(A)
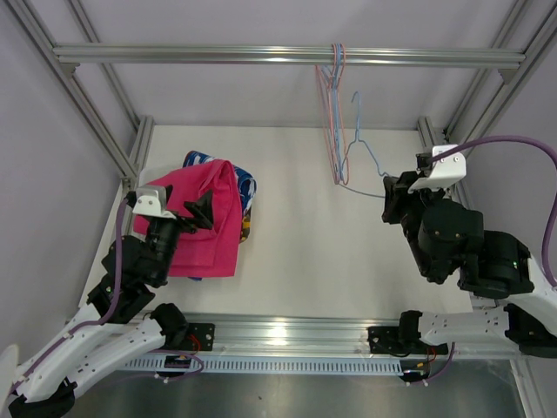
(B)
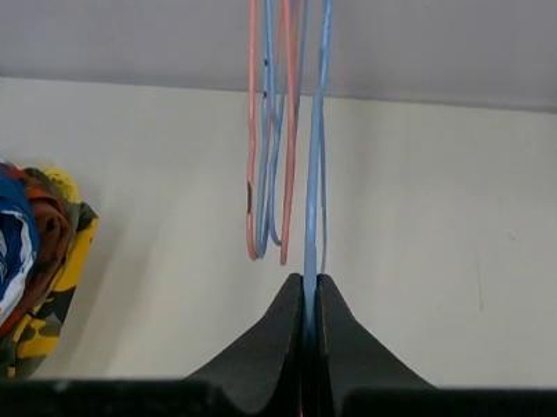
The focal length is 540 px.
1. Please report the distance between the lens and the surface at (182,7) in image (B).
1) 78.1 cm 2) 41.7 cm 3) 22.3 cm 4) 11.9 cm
1)
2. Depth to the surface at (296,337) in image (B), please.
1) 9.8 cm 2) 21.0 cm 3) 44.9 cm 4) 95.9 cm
1)
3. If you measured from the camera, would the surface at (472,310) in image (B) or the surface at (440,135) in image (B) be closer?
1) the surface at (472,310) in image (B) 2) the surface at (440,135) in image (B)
1)
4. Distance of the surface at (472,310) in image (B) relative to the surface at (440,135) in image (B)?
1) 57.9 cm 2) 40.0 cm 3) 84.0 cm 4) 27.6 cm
4)
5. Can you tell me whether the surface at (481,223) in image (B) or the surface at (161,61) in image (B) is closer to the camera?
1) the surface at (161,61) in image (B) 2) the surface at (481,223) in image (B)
2)
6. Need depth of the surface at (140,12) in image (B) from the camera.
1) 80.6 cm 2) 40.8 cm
1)
